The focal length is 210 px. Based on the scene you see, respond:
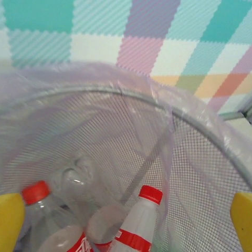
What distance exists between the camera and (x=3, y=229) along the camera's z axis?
0.259 ft

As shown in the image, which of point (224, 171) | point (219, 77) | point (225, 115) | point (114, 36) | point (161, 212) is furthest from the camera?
point (225, 115)

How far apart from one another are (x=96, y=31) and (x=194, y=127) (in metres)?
0.224

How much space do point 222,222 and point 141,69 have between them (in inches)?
12.39

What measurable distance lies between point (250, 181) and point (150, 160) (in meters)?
0.109

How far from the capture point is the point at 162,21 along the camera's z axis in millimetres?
356

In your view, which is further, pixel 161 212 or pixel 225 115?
pixel 225 115

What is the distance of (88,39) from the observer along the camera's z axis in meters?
0.331

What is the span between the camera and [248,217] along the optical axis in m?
0.081

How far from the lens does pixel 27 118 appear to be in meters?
0.173

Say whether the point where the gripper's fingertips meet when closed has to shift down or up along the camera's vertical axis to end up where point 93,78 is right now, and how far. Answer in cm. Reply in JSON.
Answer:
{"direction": "up", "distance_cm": 7.9}

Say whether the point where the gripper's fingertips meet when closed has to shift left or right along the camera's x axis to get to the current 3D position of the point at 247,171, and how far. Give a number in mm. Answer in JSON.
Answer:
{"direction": "right", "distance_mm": 104}

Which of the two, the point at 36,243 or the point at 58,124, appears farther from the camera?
the point at 36,243

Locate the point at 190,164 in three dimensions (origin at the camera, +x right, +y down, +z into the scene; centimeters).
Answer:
(7.0, 4.2, 22.5)

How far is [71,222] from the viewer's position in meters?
0.251

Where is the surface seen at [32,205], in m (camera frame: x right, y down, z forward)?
(-0.112, 0.096, 0.245)

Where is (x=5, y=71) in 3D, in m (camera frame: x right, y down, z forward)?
(-0.188, -0.085, 0.320)

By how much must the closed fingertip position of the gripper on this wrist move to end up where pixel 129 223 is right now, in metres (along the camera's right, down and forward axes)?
(0.004, 0.083, 0.156)

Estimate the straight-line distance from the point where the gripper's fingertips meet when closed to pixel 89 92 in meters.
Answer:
0.126

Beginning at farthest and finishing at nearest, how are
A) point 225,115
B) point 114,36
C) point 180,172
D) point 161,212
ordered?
point 225,115
point 114,36
point 161,212
point 180,172

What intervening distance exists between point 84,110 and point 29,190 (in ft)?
0.400

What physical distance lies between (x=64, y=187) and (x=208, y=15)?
387 millimetres

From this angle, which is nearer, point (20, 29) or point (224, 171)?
point (224, 171)

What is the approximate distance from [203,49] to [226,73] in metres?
0.149

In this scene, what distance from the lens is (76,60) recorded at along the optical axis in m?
0.353

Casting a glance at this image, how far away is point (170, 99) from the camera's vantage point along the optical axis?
0.206m

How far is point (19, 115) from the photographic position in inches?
6.47
